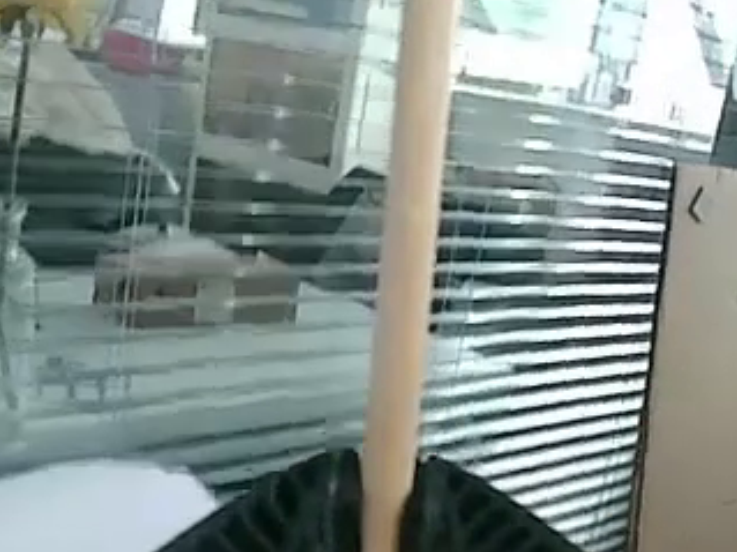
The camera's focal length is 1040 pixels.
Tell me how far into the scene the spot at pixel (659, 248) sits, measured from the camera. 42.9 in, roughly.
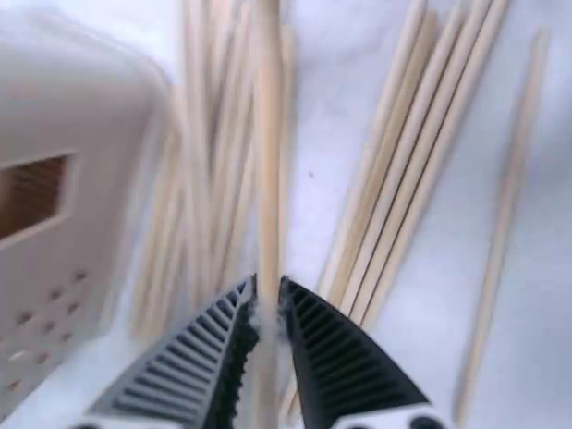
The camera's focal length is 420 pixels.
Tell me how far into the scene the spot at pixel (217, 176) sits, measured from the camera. 6.9 in, roughly.
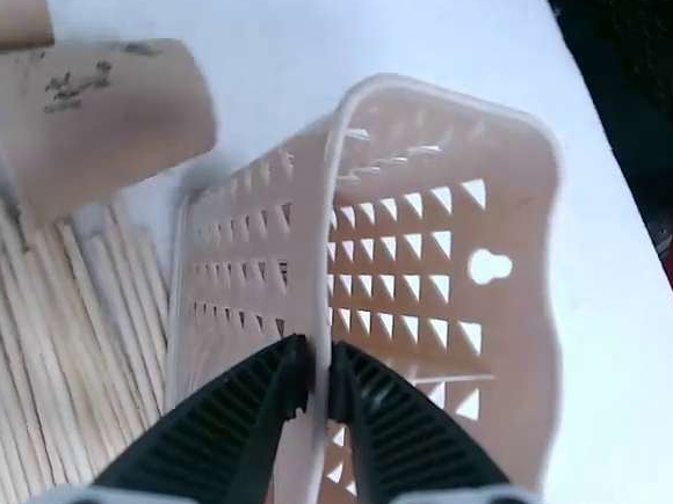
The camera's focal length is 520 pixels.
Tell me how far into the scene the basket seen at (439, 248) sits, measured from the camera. 8.3 in, roughly.
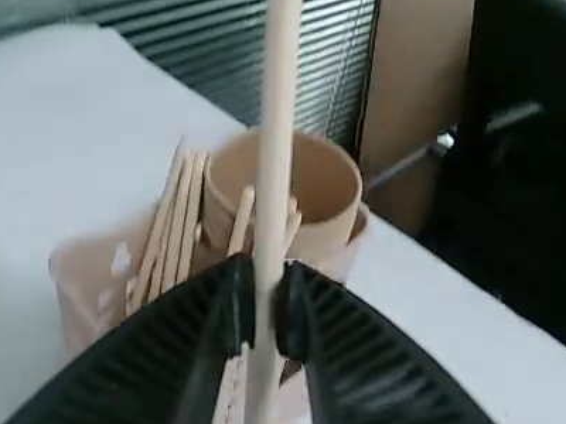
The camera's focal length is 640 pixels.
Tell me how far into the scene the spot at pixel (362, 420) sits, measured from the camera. 3.6 in, roughly.
